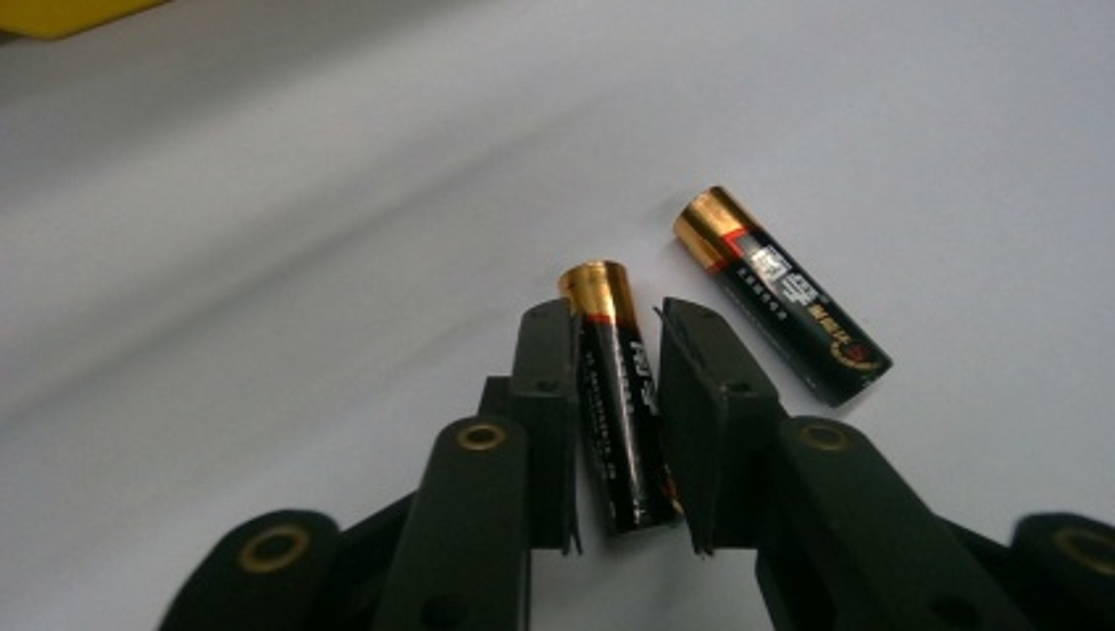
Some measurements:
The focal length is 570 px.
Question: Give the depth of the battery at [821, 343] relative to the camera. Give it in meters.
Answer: 0.112

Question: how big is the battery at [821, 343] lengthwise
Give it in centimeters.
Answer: 5.1

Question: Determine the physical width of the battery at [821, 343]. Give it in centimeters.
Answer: 1.4

